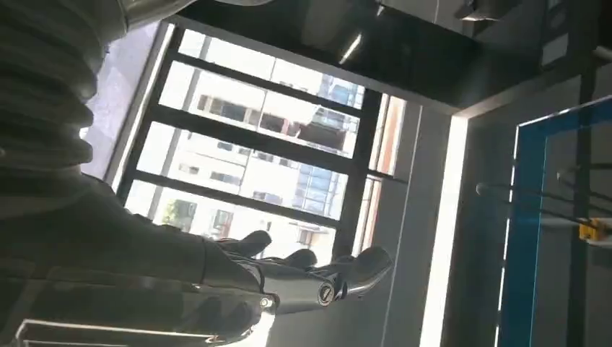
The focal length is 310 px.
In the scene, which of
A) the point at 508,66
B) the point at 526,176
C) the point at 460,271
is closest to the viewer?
the point at 508,66

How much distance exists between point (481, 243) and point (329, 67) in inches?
87.04

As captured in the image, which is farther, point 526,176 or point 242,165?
point 242,165

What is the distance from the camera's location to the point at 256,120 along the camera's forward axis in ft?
8.877

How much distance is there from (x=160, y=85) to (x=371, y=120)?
1846 mm

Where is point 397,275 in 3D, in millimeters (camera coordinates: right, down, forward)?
(732, 806, 2510)

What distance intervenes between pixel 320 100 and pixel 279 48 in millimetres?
2319

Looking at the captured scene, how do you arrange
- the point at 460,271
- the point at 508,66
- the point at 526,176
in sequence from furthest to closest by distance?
the point at 460,271 > the point at 526,176 > the point at 508,66

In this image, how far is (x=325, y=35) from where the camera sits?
510mm

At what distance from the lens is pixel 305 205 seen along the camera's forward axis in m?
2.679

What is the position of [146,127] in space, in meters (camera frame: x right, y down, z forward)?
(-1.330, -0.399, 2.579)

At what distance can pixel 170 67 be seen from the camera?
266.3 cm

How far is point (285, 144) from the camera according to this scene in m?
2.702

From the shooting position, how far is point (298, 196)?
268.2cm

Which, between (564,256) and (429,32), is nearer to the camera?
(429,32)

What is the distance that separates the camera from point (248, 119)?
8.855ft

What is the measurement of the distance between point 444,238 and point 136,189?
2.329 metres

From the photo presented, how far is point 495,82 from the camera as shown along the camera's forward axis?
0.480 metres

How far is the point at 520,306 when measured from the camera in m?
1.328

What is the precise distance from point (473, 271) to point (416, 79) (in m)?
2.143

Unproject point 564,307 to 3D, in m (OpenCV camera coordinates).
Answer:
(1.237, 0.631, 1.480)

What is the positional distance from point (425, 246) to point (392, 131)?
3.463 feet

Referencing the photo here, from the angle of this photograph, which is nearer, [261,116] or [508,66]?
[508,66]
